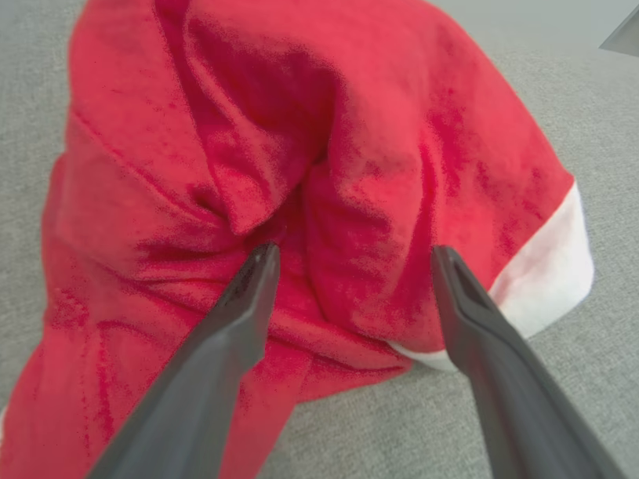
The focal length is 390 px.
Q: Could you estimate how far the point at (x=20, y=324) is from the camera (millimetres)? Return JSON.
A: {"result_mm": 104}
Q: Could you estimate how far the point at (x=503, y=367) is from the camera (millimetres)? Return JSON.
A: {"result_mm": 70}
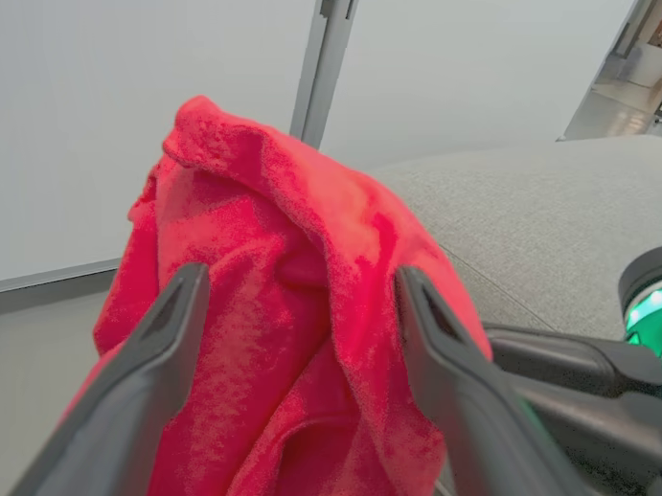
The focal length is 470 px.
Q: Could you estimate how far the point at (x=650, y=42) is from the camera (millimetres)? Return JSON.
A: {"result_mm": 3904}
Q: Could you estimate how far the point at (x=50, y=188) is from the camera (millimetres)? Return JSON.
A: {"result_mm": 559}
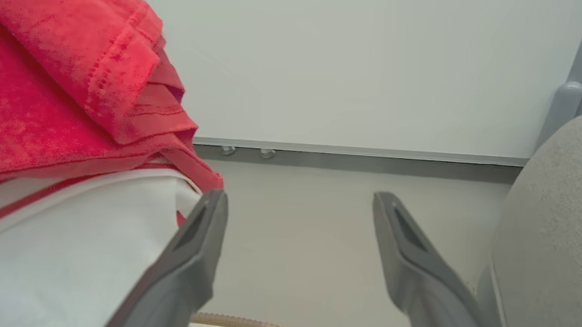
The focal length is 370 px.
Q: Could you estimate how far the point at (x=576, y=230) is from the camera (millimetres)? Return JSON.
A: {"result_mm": 288}
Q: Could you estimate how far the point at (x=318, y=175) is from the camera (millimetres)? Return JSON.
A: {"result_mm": 775}
